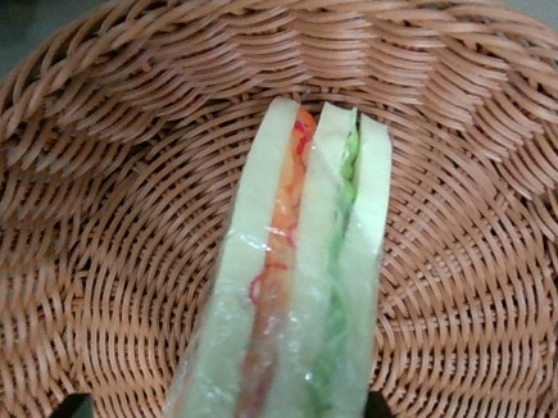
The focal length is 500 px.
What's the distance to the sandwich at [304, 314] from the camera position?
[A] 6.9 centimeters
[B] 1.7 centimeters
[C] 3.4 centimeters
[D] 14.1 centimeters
D
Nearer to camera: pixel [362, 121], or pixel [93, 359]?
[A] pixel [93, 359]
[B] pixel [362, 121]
B
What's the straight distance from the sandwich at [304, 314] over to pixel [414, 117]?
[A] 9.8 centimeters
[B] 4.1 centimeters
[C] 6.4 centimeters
A
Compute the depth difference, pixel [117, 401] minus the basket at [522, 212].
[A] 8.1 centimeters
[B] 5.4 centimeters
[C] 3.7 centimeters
C
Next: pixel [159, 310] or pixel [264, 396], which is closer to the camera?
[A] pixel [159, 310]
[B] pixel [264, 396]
B
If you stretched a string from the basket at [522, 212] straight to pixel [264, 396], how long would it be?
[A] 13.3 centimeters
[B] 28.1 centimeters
A
